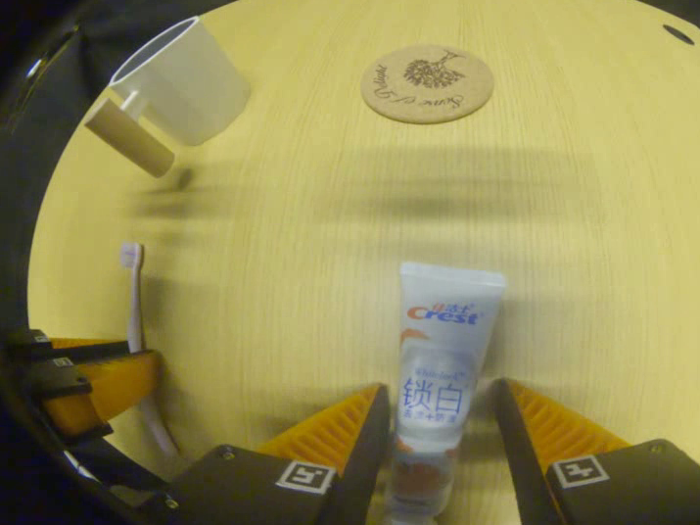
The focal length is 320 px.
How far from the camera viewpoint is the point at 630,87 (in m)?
0.144

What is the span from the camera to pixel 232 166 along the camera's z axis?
0.216 metres

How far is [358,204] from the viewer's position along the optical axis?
18.0 centimetres

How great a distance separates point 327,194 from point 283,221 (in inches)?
1.28

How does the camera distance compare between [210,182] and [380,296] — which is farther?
[210,182]

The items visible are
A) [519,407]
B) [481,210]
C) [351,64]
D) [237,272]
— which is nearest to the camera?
[519,407]

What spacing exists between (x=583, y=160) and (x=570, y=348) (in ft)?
0.430

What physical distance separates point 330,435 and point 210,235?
0.531ft

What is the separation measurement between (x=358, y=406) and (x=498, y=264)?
0.345 feet

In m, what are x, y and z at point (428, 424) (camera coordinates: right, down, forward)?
(0.028, 0.079, 0.117)

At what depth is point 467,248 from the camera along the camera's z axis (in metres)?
0.156

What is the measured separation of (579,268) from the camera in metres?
0.136

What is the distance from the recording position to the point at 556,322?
13.4cm

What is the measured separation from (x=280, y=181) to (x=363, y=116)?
7.5 cm

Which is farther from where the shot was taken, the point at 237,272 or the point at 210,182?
the point at 210,182

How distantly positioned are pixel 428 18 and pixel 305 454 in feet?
1.235

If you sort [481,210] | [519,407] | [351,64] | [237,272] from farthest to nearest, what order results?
[351,64]
[237,272]
[481,210]
[519,407]

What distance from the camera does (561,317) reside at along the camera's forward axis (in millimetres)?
134

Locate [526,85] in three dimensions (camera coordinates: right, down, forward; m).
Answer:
(0.117, -0.148, 0.171)

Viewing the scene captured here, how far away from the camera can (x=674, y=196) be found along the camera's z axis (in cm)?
12.1

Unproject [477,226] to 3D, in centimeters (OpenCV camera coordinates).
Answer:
(6.7, -2.2, 15.8)

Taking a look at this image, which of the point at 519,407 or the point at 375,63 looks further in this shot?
the point at 375,63

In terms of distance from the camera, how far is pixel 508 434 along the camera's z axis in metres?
0.102
